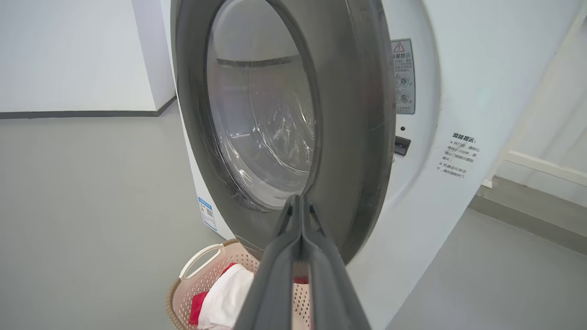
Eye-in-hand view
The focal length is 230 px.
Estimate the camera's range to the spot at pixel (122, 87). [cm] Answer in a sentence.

It's about 144.7 cm away.

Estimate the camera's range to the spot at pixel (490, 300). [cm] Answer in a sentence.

It's about 61.7 cm away.

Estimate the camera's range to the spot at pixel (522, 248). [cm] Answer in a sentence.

It's about 78.0 cm away.

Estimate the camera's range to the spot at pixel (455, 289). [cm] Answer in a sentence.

It's about 64.7 cm away.

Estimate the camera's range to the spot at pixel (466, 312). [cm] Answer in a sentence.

It's about 59.0 cm away.

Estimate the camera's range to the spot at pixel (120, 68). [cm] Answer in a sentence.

It's about 139.6 cm away.

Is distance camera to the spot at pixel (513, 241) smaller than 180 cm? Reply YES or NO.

YES

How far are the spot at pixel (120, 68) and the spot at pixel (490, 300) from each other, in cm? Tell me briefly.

Roughly 212.6 cm in a straight line.

